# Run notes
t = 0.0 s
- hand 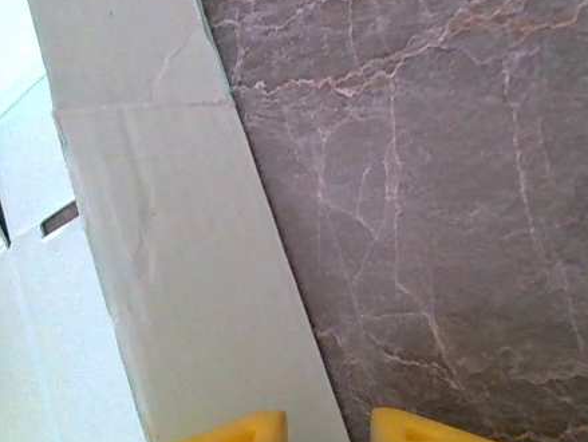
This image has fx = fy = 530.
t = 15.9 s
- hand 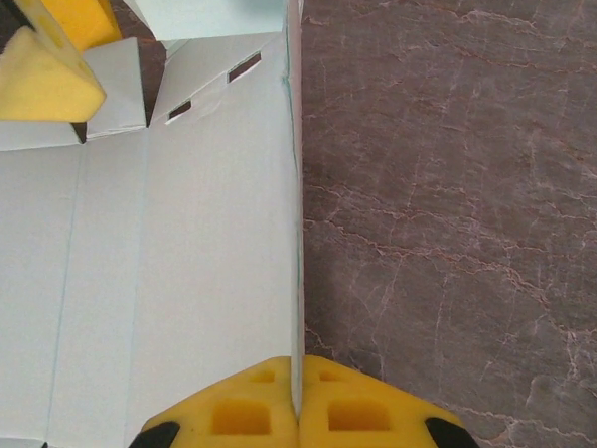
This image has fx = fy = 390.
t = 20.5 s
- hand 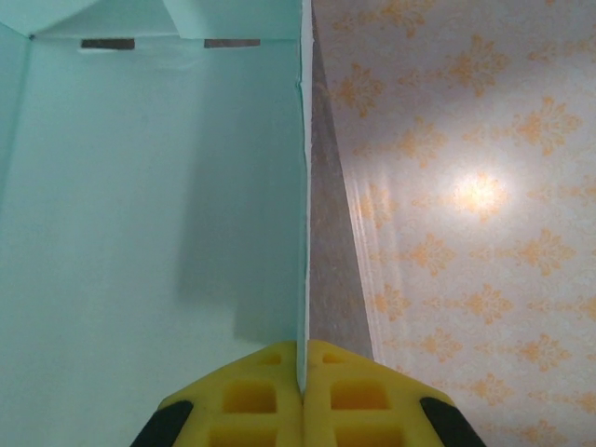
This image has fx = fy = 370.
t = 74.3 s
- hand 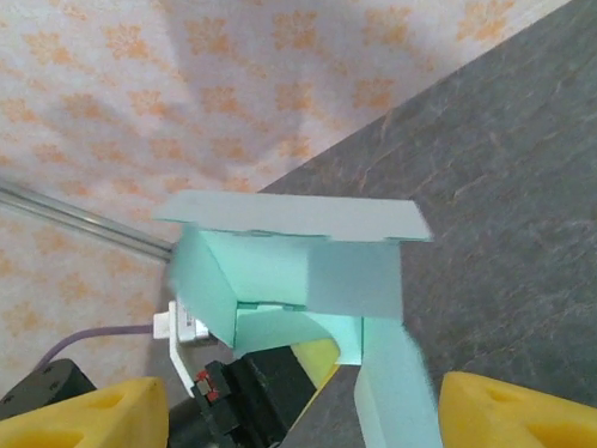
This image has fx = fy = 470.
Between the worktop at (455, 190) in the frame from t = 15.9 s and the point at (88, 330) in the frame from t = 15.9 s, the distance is 0.18 m.
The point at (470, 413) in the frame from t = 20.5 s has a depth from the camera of 0.54 m.
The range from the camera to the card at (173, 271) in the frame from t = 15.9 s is 0.16 m.
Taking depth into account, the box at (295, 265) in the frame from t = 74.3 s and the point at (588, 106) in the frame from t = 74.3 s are 0.30 m apart.
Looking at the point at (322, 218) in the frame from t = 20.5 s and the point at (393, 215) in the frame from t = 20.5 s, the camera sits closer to the point at (322, 218) in the frame from t = 20.5 s.
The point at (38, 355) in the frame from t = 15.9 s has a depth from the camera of 0.17 m.
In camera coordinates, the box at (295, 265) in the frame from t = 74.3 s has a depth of 0.25 m.
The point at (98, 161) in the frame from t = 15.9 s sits 0.20 m from the camera.
